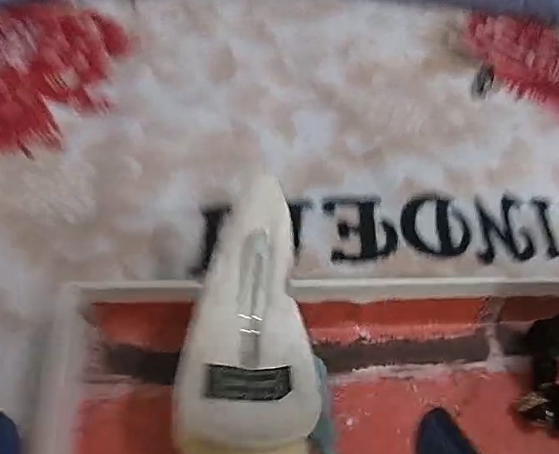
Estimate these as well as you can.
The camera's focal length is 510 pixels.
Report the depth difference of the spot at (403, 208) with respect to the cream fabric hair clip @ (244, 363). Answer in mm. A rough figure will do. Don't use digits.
one hundred twenty millimetres
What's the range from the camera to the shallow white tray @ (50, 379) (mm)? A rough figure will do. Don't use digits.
one hundred seventy-eight millimetres
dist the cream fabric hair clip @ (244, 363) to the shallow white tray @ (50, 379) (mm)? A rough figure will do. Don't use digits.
seventy-seven millimetres
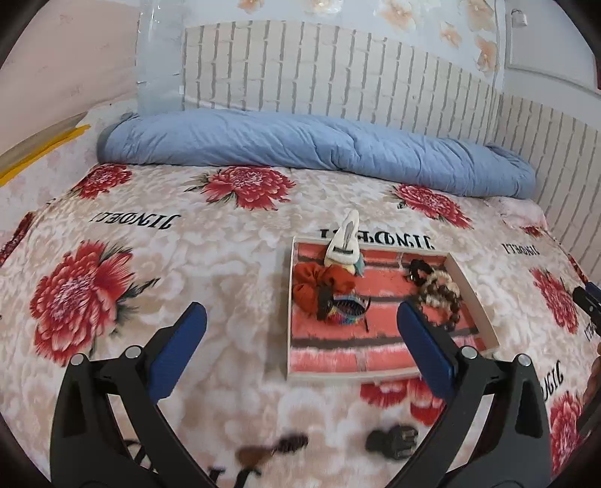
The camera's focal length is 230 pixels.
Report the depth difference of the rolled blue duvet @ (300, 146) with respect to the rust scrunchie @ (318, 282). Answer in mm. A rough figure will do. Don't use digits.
three hundred eighty-two millimetres
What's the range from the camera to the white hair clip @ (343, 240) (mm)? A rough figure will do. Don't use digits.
three hundred ninety-five millimetres
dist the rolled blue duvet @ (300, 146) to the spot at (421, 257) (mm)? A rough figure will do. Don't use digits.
four hundred ninety-nine millimetres
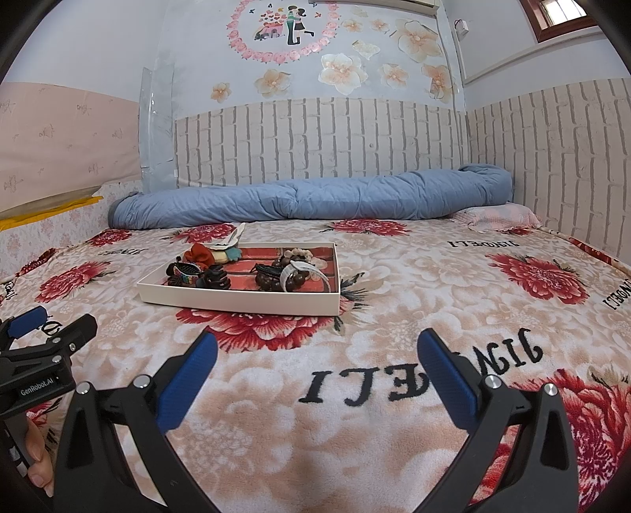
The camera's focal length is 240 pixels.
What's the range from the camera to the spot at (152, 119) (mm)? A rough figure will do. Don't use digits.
one thousand one hundred twenty-four millimetres
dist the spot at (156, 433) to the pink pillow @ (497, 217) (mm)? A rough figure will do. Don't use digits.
one thousand seventy-six millimetres
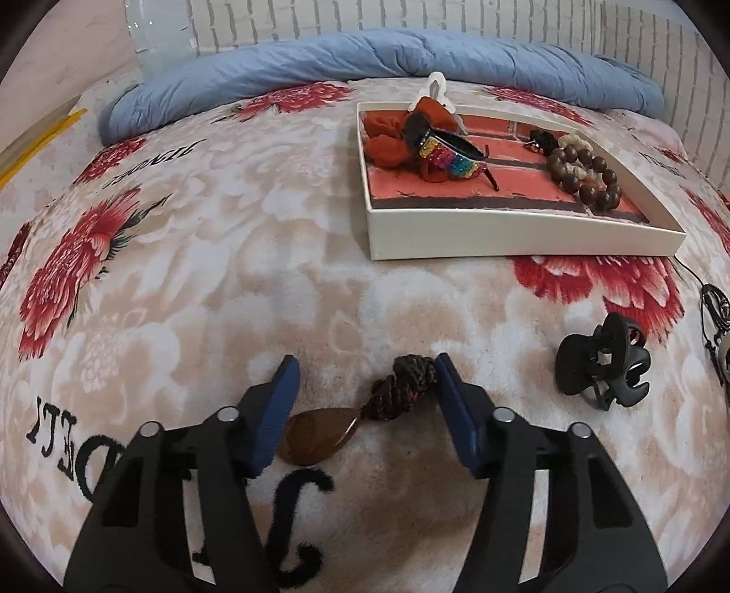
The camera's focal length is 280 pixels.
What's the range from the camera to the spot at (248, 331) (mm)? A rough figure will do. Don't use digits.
one hundred thirty-six millimetres
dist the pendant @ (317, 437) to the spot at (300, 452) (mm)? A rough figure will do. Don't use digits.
ten millimetres
